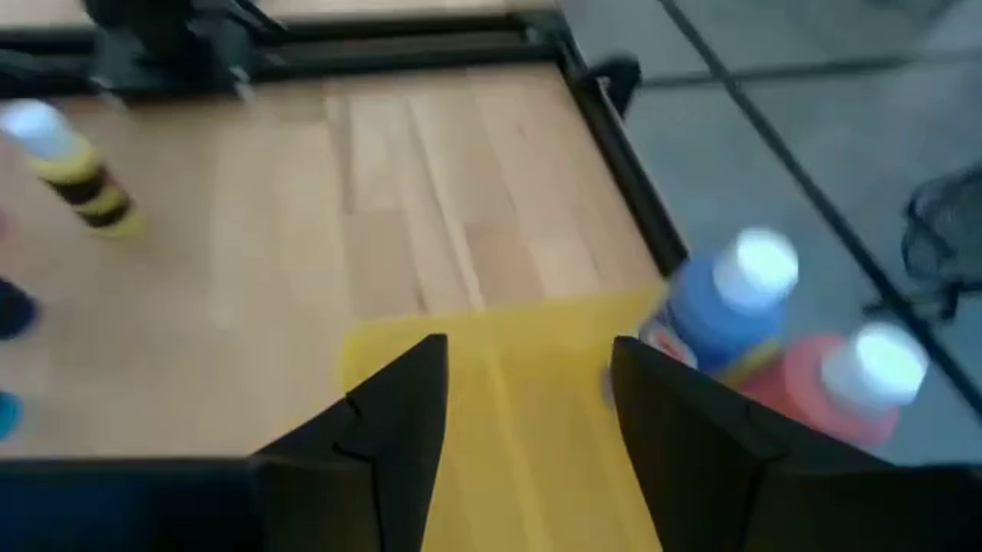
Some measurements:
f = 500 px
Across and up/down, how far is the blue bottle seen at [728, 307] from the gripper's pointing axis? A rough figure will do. You'd move 0.10 m right and 0.04 m down.
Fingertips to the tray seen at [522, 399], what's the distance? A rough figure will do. Something like 0.23 m.
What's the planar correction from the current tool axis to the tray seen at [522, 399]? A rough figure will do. You'd move 0.01 m right and 0.14 m down.
